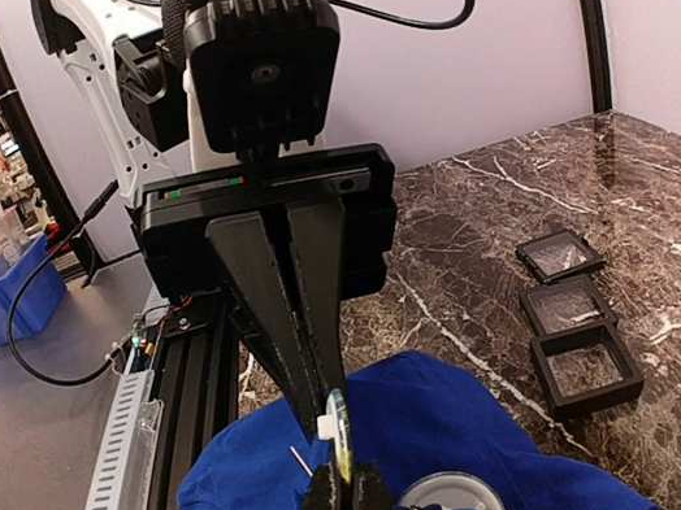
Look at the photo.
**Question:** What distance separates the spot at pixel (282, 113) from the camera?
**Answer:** about 0.131 m

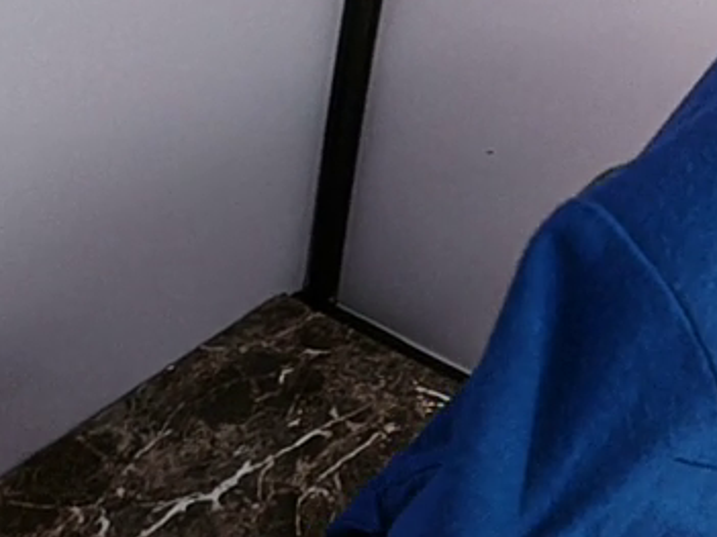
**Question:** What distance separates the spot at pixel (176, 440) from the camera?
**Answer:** about 0.616 m

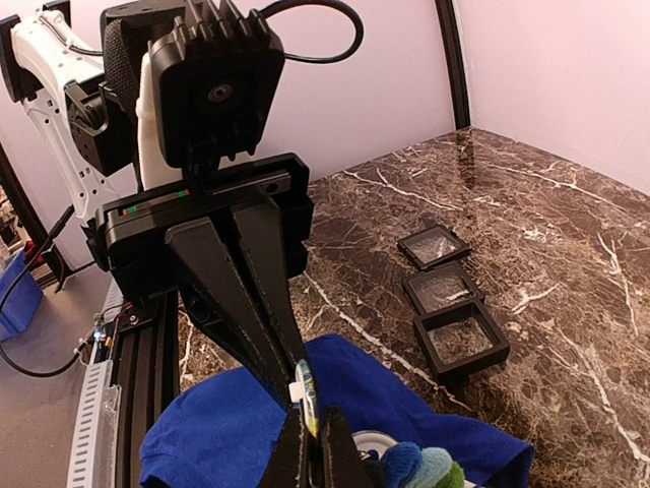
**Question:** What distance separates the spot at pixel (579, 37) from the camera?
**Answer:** about 0.380 m

